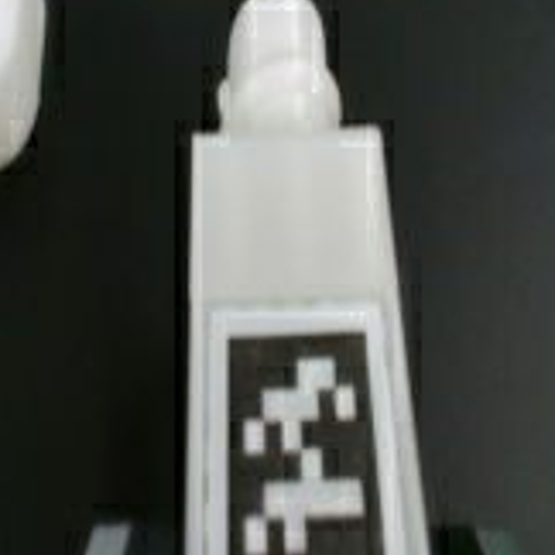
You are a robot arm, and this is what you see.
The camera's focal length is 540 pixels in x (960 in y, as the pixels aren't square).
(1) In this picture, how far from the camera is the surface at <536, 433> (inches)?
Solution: 4.1 inches
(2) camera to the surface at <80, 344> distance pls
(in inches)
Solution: 4.2 inches
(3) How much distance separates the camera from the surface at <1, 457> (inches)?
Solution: 3.9 inches
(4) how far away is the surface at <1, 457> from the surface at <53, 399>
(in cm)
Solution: 1.1 centimeters
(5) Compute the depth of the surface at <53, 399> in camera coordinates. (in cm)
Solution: 10.4 centimeters
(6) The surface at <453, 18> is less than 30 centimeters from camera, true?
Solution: yep
